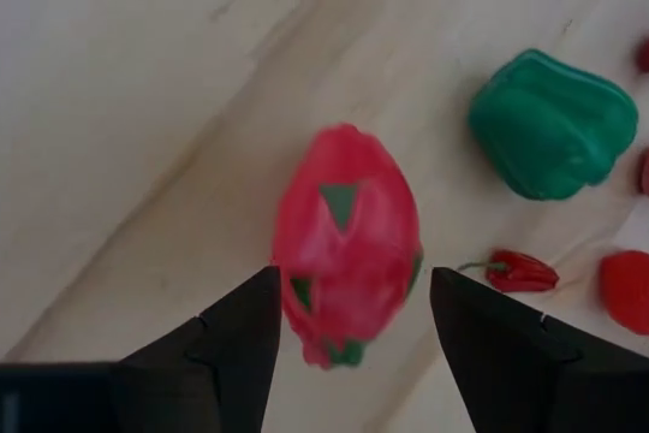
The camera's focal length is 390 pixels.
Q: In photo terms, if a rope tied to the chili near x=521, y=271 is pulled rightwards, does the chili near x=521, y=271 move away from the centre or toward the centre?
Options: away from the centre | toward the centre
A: away from the centre
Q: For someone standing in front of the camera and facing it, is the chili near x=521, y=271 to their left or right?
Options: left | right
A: left
